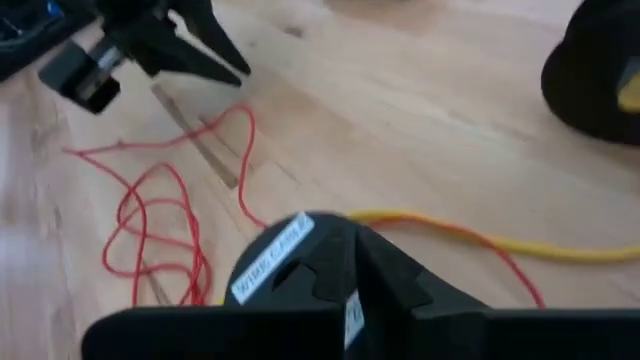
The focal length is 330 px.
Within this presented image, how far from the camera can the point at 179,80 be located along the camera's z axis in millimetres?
321

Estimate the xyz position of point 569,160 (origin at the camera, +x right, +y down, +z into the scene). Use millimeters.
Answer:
(117, -10, 152)

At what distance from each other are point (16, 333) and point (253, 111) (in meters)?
0.210

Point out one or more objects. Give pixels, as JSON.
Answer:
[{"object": "yellow cord", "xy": [540, 249]}]

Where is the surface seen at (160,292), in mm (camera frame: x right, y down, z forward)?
(-92, 63, 184)

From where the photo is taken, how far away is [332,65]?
0.254m

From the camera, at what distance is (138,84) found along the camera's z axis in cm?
34.5

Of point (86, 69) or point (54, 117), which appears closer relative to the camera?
point (86, 69)

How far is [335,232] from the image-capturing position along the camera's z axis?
3.77 inches

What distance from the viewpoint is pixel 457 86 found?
20.1cm

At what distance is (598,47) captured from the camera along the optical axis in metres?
0.125

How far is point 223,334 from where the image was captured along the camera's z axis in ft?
0.115

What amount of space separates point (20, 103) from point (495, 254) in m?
0.568

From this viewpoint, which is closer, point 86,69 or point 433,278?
point 433,278

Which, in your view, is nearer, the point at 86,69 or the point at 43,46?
the point at 86,69

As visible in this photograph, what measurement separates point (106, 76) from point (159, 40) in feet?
0.159

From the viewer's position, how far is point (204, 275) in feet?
0.593

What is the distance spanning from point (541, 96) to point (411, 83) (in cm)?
7.5
